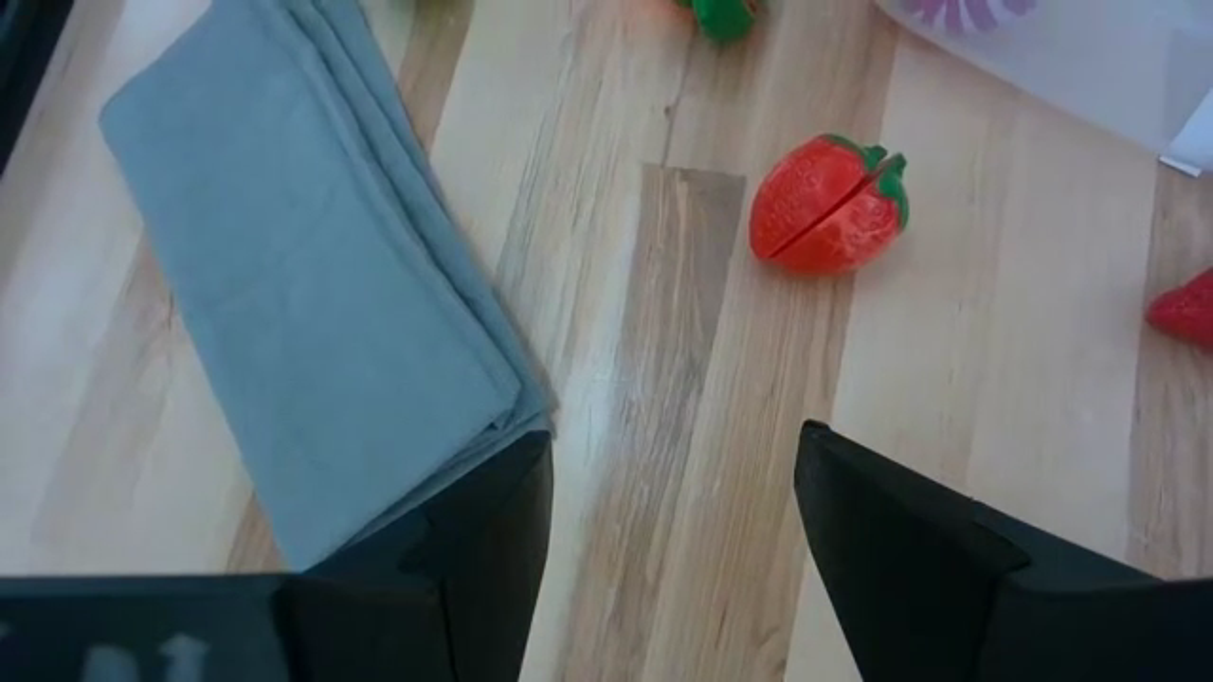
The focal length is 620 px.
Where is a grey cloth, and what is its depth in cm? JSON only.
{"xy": [376, 387], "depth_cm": 22.0}
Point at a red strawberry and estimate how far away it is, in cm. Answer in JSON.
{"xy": [1181, 309], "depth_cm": 18.2}
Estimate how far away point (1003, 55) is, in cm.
21.5
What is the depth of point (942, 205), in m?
0.213
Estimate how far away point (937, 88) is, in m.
0.221
